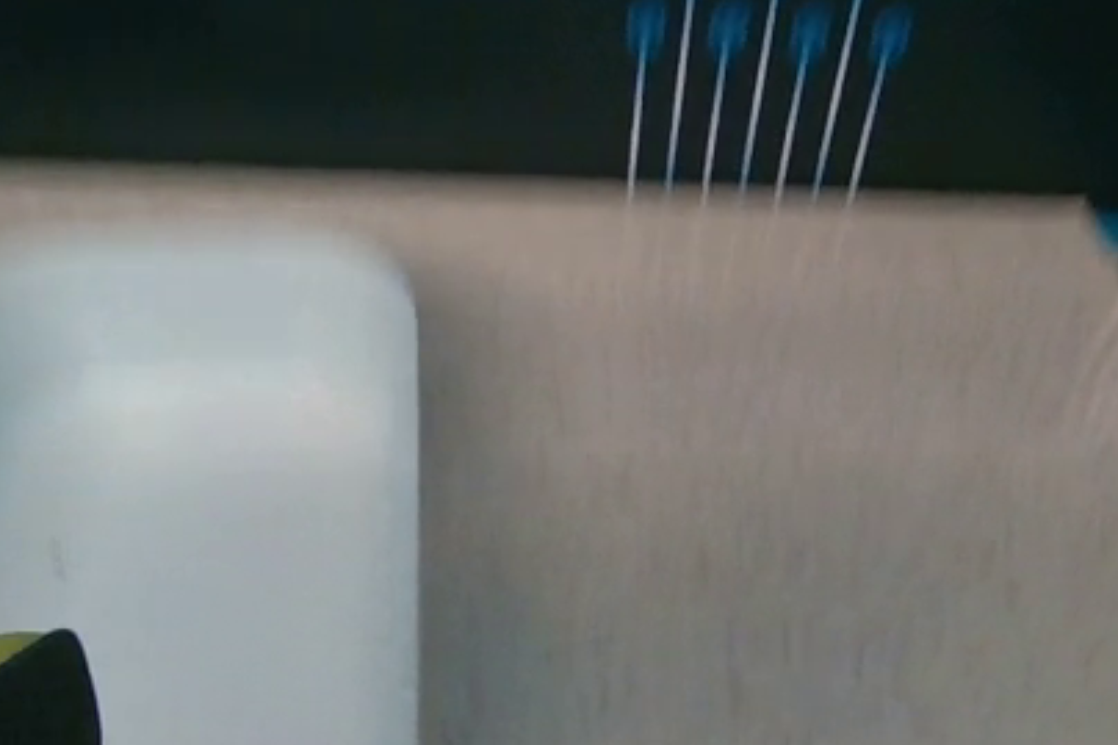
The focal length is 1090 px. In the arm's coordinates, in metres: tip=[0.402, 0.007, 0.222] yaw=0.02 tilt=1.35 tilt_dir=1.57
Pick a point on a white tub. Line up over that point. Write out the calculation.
White tub: at (101, 524)
Spot straight below the gripper: below the picture
Gap right in the picture ≈ -0.151 m
Gap up in the picture ≈ 0.173 m
Picture right, in the arm's axes = (cos(yaw), sin(yaw)) = (cos(0.02), sin(0.02)) = (1.000, 0.020)
Picture up, in the arm's axes = (-sin(yaw), cos(yaw)) = (-0.020, 1.000)
Move = gap right × picture right + gap up × picture up = -0.151 × (1.000, 0.020) + 0.173 × (-0.020, 1.000) = (-0.154, 0.170) m
Target = tip + move = (0.402, 0.007) + (-0.154, 0.170) = (0.248, 0.177) m
Distance to move = √((-0.154)² + 0.170²) = 0.229 m
Already lined up (within 0.02 m)? 0.229 ≥ 0.02, so no
